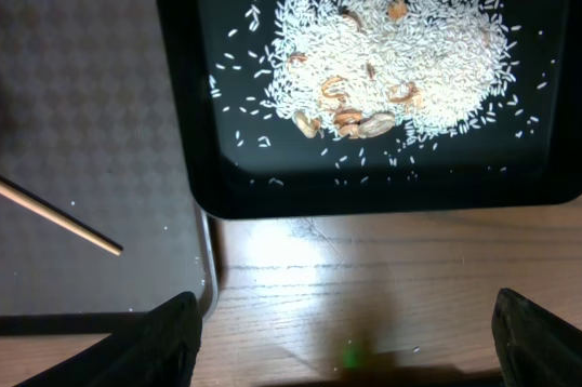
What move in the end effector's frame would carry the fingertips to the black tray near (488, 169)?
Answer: right 11.3 centimeters, down 2.4 centimeters, forward 18.3 centimeters
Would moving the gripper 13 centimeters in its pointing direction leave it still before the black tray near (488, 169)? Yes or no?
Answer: yes
